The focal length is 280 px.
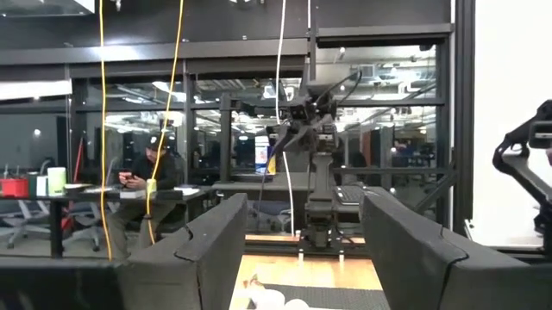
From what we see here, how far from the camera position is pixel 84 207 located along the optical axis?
2.784 meters

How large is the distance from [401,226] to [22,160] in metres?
3.977

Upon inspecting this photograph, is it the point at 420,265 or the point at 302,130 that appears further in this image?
the point at 302,130

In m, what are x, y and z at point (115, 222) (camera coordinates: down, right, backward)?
(0.486, -1.230, -2.082)

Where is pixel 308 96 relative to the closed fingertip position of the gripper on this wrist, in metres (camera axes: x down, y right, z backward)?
(-0.156, 0.057, -0.515)

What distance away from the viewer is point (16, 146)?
115.74 inches

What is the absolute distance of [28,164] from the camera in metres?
2.935

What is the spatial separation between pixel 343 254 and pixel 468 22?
0.669 meters

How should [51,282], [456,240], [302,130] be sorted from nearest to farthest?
[51,282] < [456,240] < [302,130]

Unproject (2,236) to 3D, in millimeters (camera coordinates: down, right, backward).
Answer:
(800, -2823, -2823)

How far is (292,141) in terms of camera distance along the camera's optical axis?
2.001 ft

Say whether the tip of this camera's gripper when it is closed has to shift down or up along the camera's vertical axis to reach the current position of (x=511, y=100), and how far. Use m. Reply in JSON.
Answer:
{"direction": "up", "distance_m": 0.176}

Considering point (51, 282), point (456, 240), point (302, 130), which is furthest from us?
point (302, 130)

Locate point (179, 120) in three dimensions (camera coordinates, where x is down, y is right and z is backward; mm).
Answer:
(-381, -988, -2785)

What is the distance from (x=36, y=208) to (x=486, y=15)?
398.4 cm

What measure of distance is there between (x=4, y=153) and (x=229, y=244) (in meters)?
4.084

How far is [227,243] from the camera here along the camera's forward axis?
7.8cm

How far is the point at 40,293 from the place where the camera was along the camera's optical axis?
1.40 inches

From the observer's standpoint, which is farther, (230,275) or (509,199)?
(509,199)

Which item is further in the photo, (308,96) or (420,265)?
(308,96)

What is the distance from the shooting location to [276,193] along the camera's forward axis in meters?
1.146

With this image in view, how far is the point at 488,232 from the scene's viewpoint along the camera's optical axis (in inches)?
29.97

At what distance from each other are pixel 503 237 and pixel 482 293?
94.9cm

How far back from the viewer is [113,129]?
292.9cm

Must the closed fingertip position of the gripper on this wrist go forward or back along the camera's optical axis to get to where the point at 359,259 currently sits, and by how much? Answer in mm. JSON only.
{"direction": "forward", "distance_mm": 648}

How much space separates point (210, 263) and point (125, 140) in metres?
3.287

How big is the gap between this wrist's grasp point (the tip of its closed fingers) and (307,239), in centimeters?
74.9
